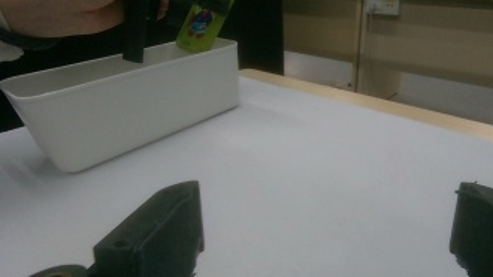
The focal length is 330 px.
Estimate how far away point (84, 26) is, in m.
0.35
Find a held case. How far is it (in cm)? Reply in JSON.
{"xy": [199, 21], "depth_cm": 44.0}
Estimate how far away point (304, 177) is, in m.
0.35
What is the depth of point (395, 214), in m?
0.30
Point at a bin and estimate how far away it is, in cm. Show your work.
Location: (132, 110)
Edge pixels: (26, 128), (238, 81)
Apparent size = sqrt((238 - 26)^2 + (128 - 81)^2) = 217 px
True size ≈ 26.1 cm
Distance from the camera = focal length * true size / apparent size = 330 * 26.1 / 217 = 39.7 cm
